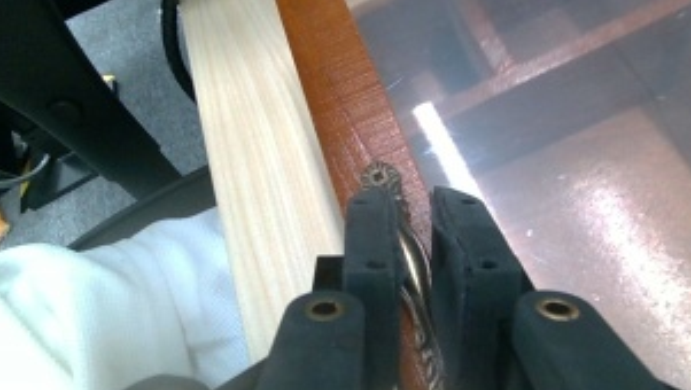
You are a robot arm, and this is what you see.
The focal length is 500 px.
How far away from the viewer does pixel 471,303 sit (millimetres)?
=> 79 mm
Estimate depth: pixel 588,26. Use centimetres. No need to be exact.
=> 20 cm
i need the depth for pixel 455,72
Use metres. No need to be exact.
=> 0.21 m
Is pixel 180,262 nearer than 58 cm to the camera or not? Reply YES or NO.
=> YES
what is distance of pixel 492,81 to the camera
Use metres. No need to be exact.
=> 0.20 m
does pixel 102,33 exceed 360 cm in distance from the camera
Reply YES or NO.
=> NO
